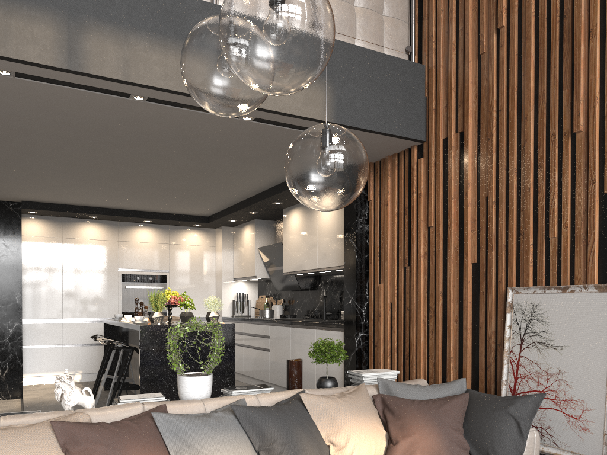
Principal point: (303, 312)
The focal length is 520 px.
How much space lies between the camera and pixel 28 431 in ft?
7.42

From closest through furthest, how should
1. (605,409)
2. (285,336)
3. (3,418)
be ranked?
(3,418) < (605,409) < (285,336)

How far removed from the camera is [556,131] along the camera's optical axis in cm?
314

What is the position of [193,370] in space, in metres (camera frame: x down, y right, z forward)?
(0.55, -1.03, 4.87)

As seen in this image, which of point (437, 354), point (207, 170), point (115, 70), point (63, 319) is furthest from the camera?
point (63, 319)

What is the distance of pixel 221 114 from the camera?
133 cm

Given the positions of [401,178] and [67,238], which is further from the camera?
[67,238]

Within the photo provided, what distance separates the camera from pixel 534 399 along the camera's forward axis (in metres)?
2.91

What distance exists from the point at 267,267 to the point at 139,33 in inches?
172

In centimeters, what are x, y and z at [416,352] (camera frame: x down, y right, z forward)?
(34, 93, 428)

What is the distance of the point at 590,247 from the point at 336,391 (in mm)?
1698

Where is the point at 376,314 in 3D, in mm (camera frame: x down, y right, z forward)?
(27, 667, 4726)

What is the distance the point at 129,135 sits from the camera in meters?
4.01

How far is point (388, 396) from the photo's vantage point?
3219 millimetres

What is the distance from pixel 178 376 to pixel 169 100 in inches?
69.2

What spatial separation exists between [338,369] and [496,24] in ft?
10.2

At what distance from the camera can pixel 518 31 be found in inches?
133

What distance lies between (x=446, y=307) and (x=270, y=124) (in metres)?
1.90

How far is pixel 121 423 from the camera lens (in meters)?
2.43

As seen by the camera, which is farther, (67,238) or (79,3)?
(67,238)

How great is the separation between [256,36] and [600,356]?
2662 millimetres

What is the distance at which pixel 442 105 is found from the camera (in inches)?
157
